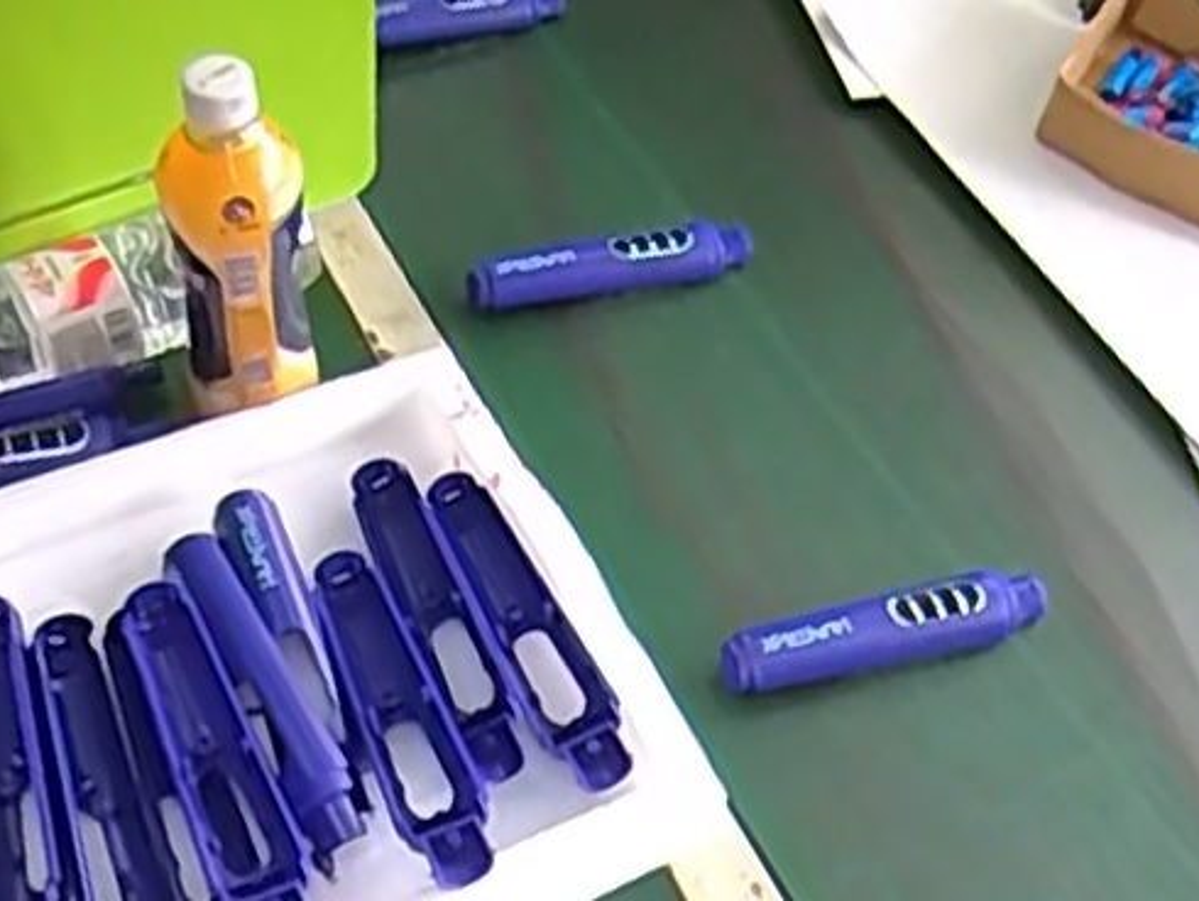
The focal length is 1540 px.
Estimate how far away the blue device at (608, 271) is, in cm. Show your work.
Opposite edges: (465, 285), (753, 244)
Real size ≈ 16.9 cm
Apparent size = √((753 - 465)² + (285 - 244)²) = 291 px
Depth = focal length · real size / apparent size = 1540 · 16.9 / 291 = 89.4 cm
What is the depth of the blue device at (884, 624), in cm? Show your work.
Opposite edges: (720, 670), (1047, 595)
Real size ≈ 16.5 cm
Apparent size = √((1047 - 720)² + (670 - 595)²) = 335 px
Depth = focal length · real size / apparent size = 1540 · 16.5 / 335 = 75.9 cm
